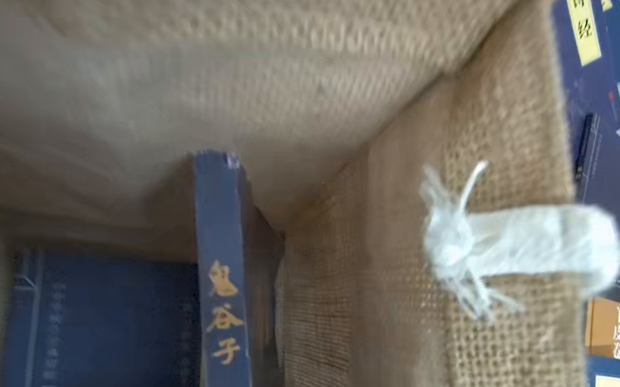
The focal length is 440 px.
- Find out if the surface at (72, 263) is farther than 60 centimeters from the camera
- no
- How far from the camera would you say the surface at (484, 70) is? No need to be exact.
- approximately 9 centimeters
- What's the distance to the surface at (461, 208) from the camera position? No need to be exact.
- approximately 9 centimeters
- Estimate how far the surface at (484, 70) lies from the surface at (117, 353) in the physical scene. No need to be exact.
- approximately 24 centimeters
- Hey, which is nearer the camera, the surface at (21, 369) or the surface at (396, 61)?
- the surface at (396, 61)
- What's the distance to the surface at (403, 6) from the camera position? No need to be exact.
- approximately 9 centimeters
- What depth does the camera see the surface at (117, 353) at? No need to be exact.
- approximately 26 centimeters
